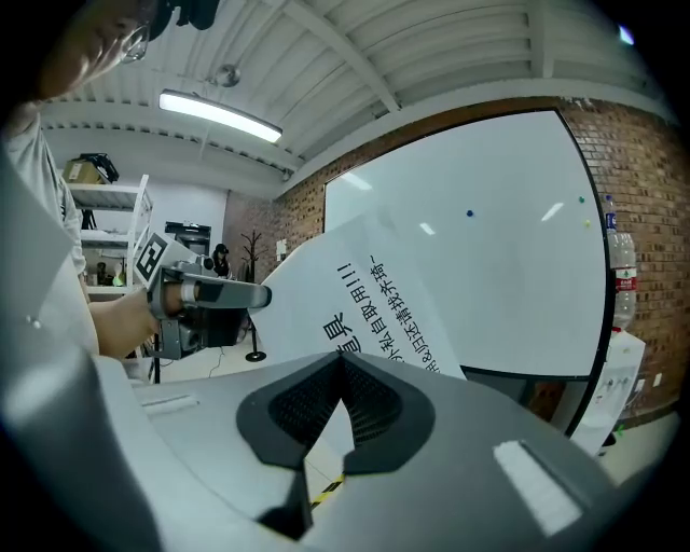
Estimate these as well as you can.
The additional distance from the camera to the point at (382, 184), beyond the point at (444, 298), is 164 millimeters.
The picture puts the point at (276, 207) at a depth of 2465 millimeters.
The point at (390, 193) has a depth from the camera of 625 millimeters.
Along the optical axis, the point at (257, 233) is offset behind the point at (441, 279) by 2466 millimeters.
